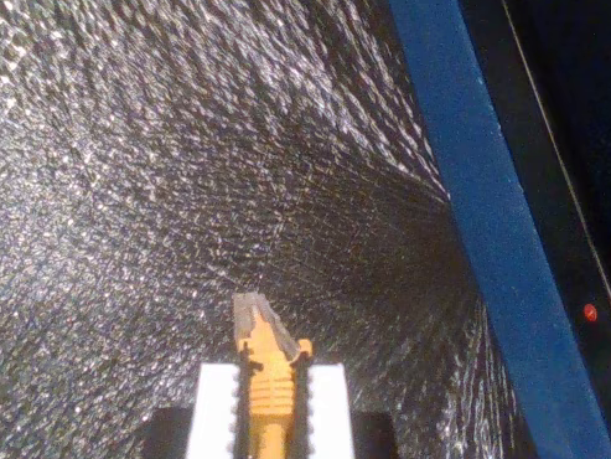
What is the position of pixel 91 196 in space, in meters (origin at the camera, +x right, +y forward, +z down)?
(-0.108, 0.378, -0.017)

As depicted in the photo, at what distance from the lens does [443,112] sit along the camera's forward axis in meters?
0.499

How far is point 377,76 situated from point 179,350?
19.7cm

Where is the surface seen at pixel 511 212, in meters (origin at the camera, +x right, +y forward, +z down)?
(0.134, 0.498, -0.011)

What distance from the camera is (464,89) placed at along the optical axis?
0.509 metres

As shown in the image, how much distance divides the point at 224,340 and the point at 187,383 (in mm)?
28

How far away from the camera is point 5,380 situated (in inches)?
13.61

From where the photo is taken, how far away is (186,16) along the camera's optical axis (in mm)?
413

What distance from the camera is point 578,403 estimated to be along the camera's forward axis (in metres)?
0.475

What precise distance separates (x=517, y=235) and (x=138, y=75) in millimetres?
260

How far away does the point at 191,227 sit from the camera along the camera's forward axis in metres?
0.391

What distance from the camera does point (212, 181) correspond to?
400 millimetres

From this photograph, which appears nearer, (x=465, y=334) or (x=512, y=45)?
(x=465, y=334)

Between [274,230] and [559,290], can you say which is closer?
[274,230]

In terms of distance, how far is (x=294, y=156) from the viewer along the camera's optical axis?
417 millimetres

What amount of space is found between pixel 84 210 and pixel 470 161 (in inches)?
9.95
